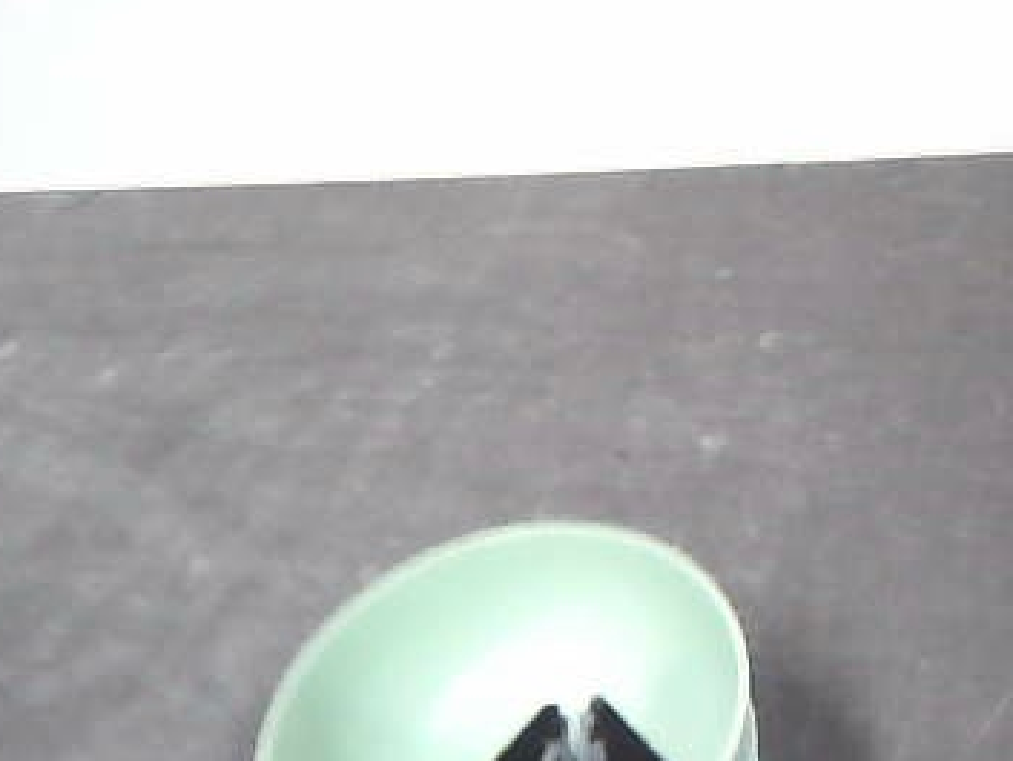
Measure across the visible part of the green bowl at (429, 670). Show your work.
True size: about 13.3 cm
Edges: (255, 756), (747, 655)
Size in pixels = sqrt((747 - 255)^2 + (756 - 655)^2) = 502 px
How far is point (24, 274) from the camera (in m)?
0.801
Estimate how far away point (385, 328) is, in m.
0.686
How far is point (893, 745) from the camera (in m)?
0.422
